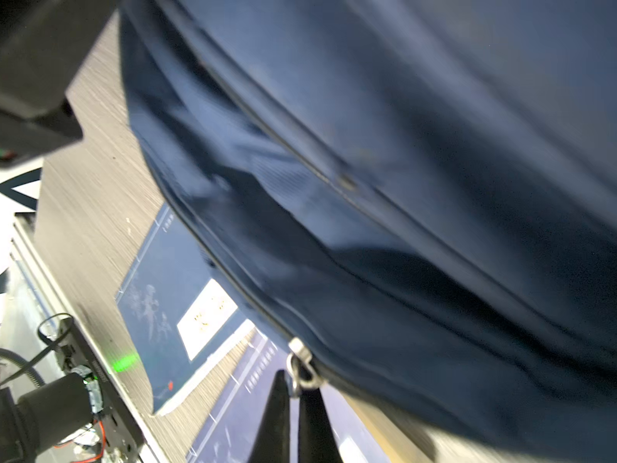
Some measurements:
Input: From this vantage point, how far off is the surface at (89, 268)? Use centimeters.
Output: 31.7 cm
Input: Give me the depth of the surface at (168, 380). Use centimeters.
Output: 22.8 cm
Input: Depth reading at the surface at (28, 205)? Use centimeters.
Output: 41.9 cm
Input: Between the surface at (168, 380) and the surface at (89, 268), how far is it? Use centimeters.
Output: 19.6 cm
